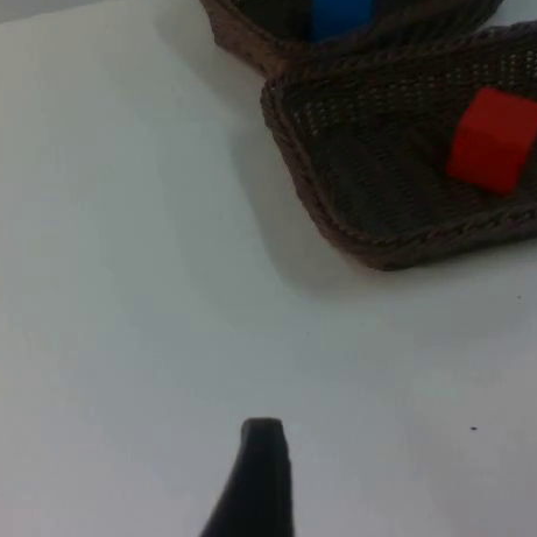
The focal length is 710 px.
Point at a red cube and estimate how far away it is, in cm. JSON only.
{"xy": [496, 139], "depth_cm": 49.4}
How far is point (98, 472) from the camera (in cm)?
41.9
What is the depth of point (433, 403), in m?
0.438
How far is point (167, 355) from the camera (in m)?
0.467
